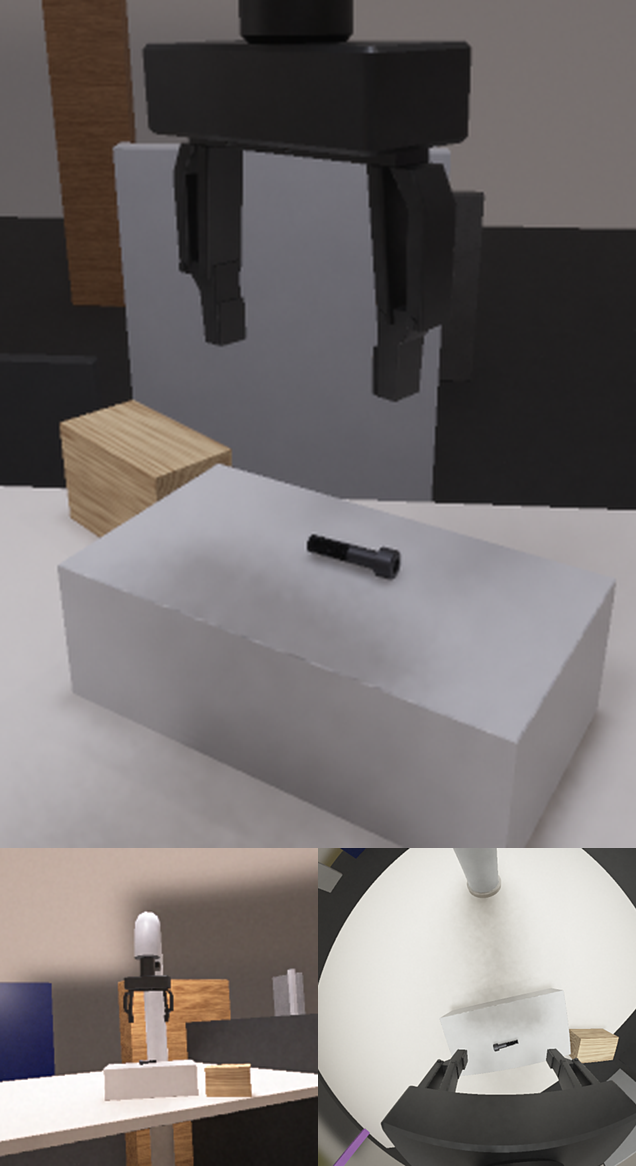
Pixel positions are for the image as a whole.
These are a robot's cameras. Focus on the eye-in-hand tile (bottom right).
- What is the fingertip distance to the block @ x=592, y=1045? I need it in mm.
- 246 mm
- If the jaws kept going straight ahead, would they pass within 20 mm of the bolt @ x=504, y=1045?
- no
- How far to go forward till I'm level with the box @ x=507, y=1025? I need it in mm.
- 122 mm
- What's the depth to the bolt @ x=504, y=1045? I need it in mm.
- 292 mm
